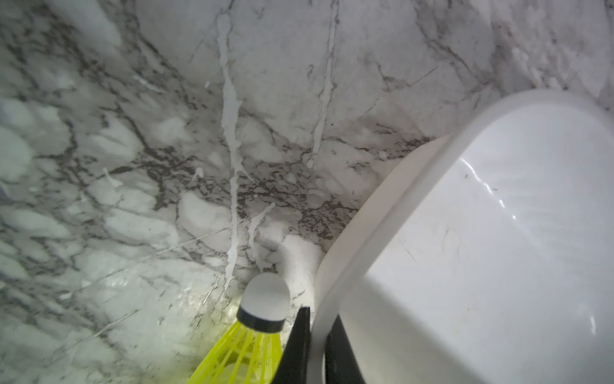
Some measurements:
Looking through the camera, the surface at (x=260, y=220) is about 0.121 m away.
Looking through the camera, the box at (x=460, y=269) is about 0.154 m away.
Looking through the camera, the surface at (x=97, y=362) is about 0.113 m away.
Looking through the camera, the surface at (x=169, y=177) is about 0.106 m away.
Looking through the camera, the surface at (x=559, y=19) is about 0.144 m away.
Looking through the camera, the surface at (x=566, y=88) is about 0.156 m away.
